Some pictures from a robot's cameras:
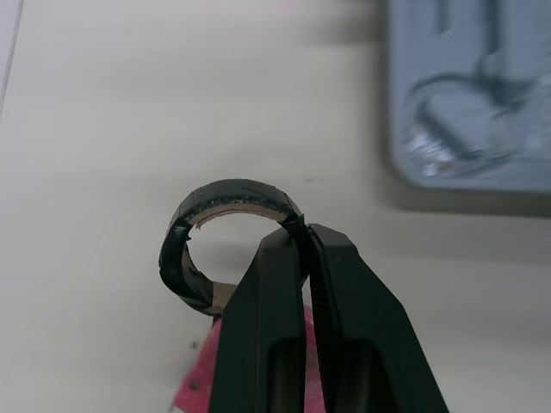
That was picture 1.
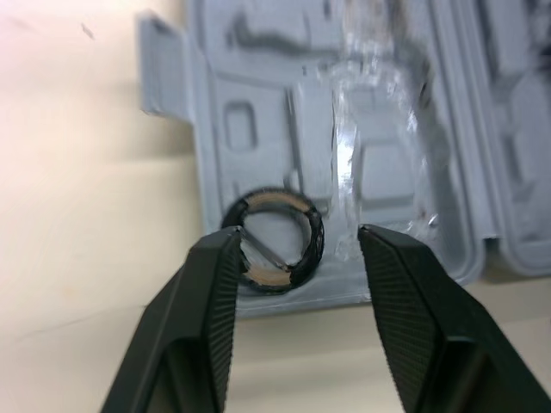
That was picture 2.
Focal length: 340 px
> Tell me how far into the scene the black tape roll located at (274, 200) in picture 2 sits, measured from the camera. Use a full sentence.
In camera coordinates, the black tape roll located at (274, 200) in picture 2 has a depth of 146mm.
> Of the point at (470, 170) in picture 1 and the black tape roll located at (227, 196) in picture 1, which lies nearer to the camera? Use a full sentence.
Comparing the point at (470, 170) in picture 1 and the black tape roll located at (227, 196) in picture 1, the smaller distance from the camera belongs to the black tape roll located at (227, 196) in picture 1.
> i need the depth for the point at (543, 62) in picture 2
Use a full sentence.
The distance from the camera to the point at (543, 62) in picture 2 is 157mm.
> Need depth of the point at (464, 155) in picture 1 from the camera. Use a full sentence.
The estimated depth of the point at (464, 155) in picture 1 from the camera is 133mm.
